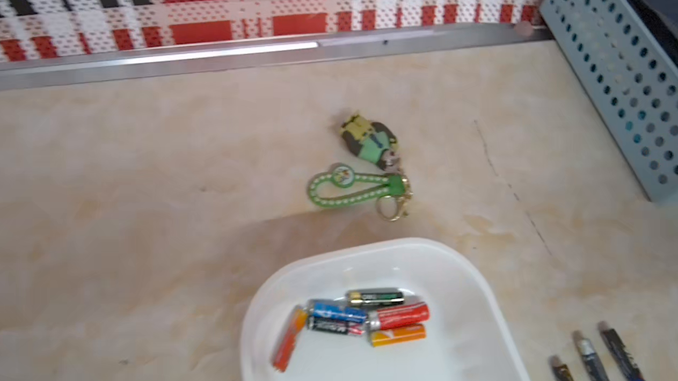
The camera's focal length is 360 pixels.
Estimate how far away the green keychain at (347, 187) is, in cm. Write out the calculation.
True size ≈ 9.2 cm
Edge pixels: (311, 180), (409, 199)
Size in the image = √((409 − 311)² + (199 − 180)²) = 100 px
Distance from the camera = focal length × true size / size in the image = 360 × 9.2 / 100 = 33.1 cm
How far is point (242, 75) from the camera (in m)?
0.38
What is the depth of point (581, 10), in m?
0.41
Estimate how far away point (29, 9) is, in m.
0.36
